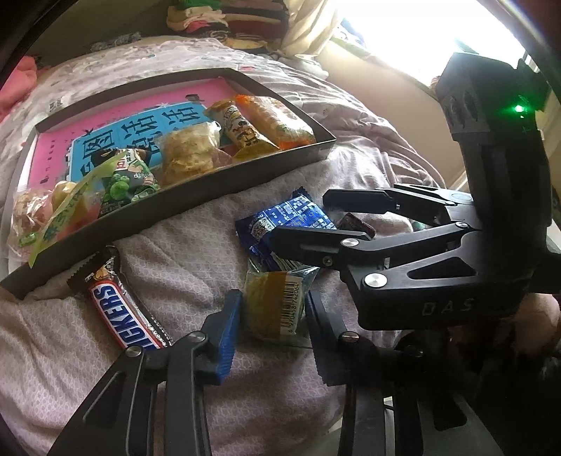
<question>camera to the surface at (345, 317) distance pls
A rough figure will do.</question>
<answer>Approx. 13 centimetres.</answer>
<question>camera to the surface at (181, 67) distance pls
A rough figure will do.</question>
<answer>Approx. 34 centimetres.</answer>
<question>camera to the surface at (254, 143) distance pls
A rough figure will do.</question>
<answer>Approx. 16 centimetres.</answer>
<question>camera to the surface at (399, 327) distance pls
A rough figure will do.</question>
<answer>Approx. 6 centimetres.</answer>
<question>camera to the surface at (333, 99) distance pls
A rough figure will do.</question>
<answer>Approx. 31 centimetres.</answer>
